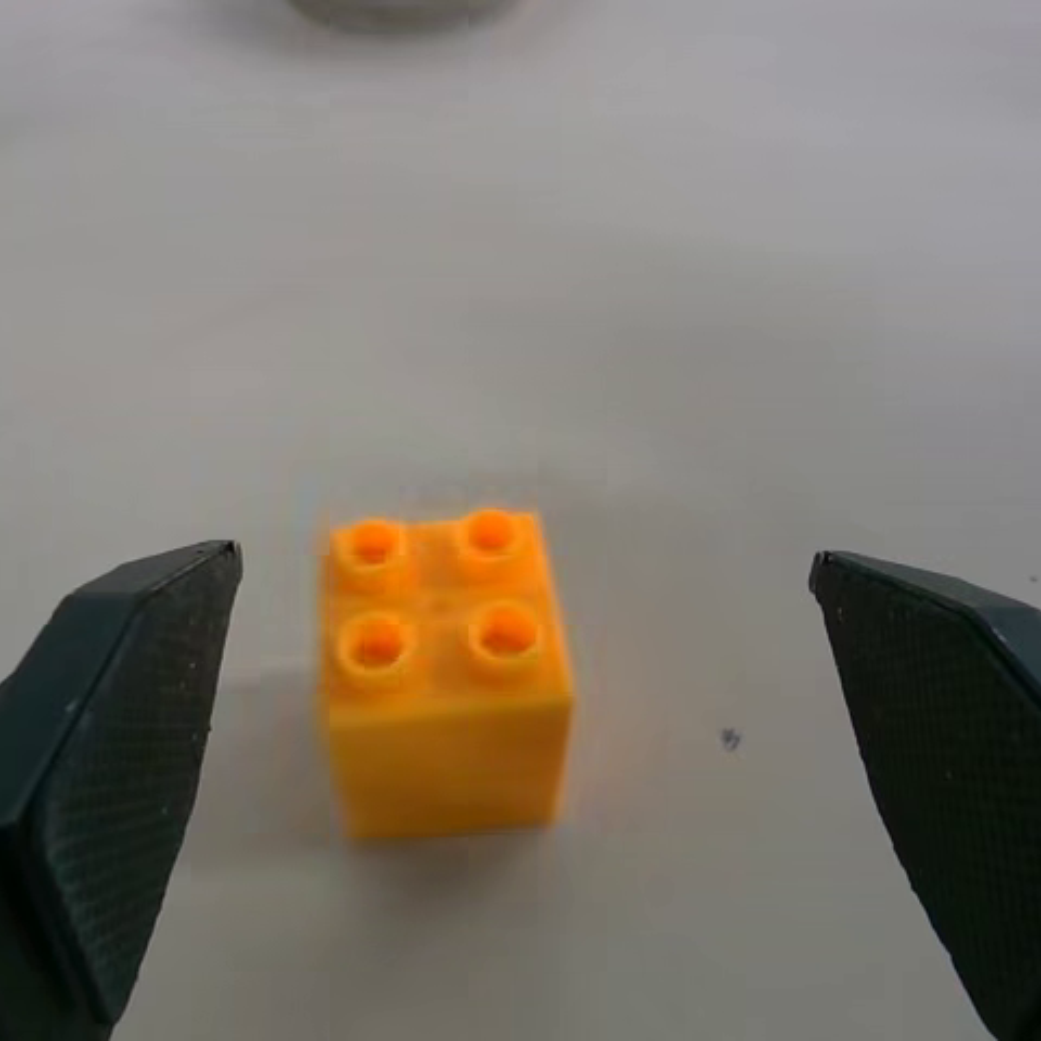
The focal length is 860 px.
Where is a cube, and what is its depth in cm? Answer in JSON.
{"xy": [441, 666], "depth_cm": 11.4}
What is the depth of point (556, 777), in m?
0.12
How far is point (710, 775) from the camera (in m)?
0.13
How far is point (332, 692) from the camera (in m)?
0.11
